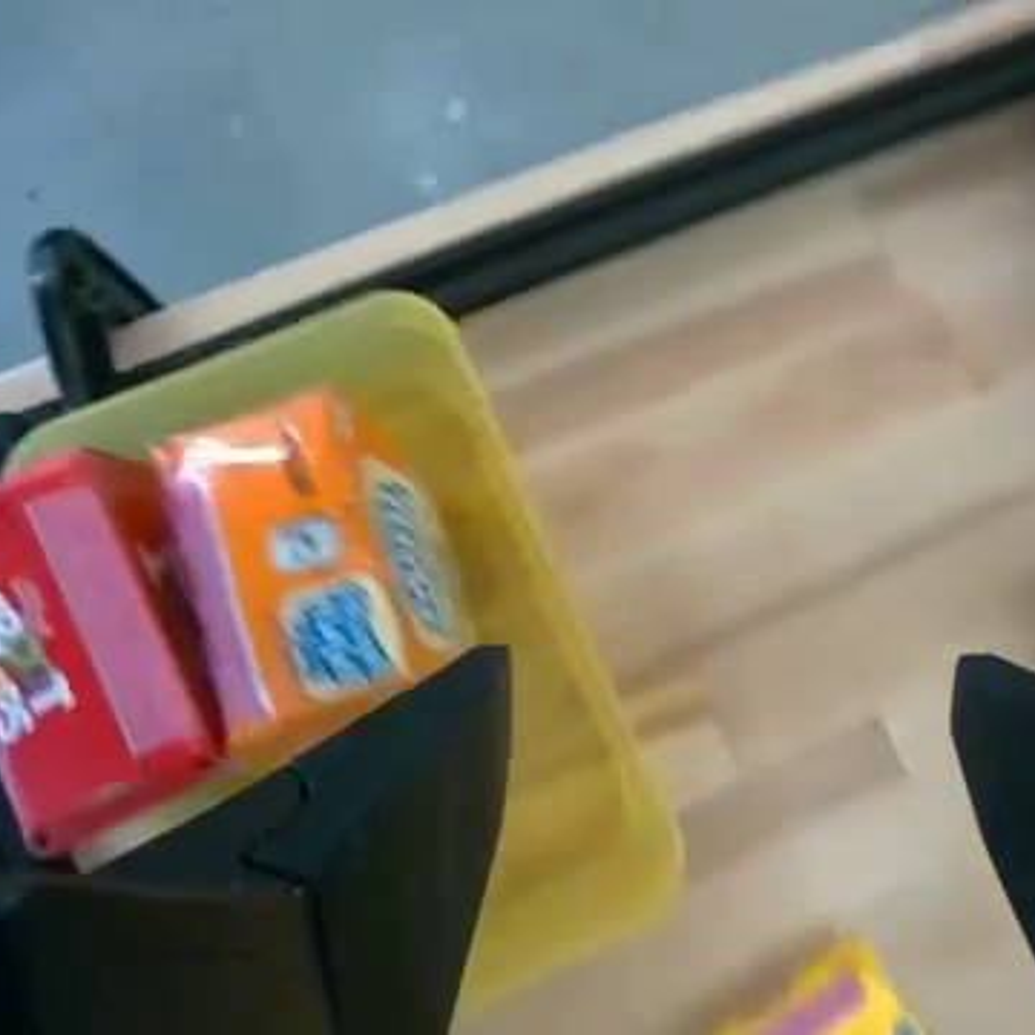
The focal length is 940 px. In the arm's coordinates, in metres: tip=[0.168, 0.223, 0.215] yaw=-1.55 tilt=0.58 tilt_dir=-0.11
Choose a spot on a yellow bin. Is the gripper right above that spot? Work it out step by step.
Yellow bin: at (544, 723)
Going straight down, the gripper lands at: (633, 723)
Offset right in the picture: about -0.030 m
Offset up in the picture: about 0.000 m
Picture right, in the arm's axes = (cos(yaw), sin(yaw)) = (cos(-1.55), sin(-1.55)) = (0.021, -1.000)
Picture up, in the arm's axes = (-sin(yaw), cos(yaw)) = (1.000, 0.021)
Move = offset right * picture right + offset up * picture up = -0.030 * (0.021, -1.000) + 0.000 * (1.000, 0.021) = (-0.001, 0.030) m
Target = tip + move = (0.168, 0.223) + (-0.001, 0.030) = (0.167, 0.253) m
Distance to move = sqrt((-0.001)^2 + 0.030^2) = 0.030 m
Lined up (within 0.02 m)? 0.030 >= 0.02, so no
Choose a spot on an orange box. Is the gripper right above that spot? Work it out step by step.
Orange box: at (314, 579)
Going straight down, the gripper lands at: (633, 723)
Offset right in the picture: about -0.072 m
Offset up in the picture: about 0.024 m
Picture right, in the arm's axes = (cos(yaw), sin(yaw)) = (cos(-1.55), sin(-1.55)) = (0.021, -1.000)
Picture up, in the arm's axes = (-sin(yaw), cos(yaw)) = (1.000, 0.021)
Move = offset right * picture right + offset up * picture up = -0.072 * (0.021, -1.000) + 0.024 * (1.000, 0.021) = (0.022, 0.073) m
Target = tip + move = (0.168, 0.223) + (0.022, 0.073) = (0.190, 0.296) m
Distance to move = sqrt(0.022^2 + 0.073^2) = 0.076 m
Lined up (within 0.02 m)? 0.076 >= 0.02, so no
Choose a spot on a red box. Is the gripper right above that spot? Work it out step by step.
Red box: at (44, 662)
Going straight down, the gripper lands at: (633, 723)
Offset right in the picture: about -0.123 m
Offset up in the picture: about 0.009 m
Picture right, in the arm's axes = (cos(yaw), sin(yaw)) = (cos(-1.55), sin(-1.55)) = (0.021, -1.000)
Picture up, in the arm's axes = (-sin(yaw), cos(yaw)) = (1.000, 0.021)
Move = offset right * picture right + offset up * picture up = -0.123 * (0.021, -1.000) + 0.009 * (1.000, 0.021) = (0.006, 0.123) m
Target = tip + move = (0.168, 0.223) + (0.006, 0.123) = (0.174, 0.346) m
Distance to move = sqrt(0.006^2 + 0.123^2) = 0.123 m
Lined up (within 0.02 m)? 0.123 >= 0.02, so no
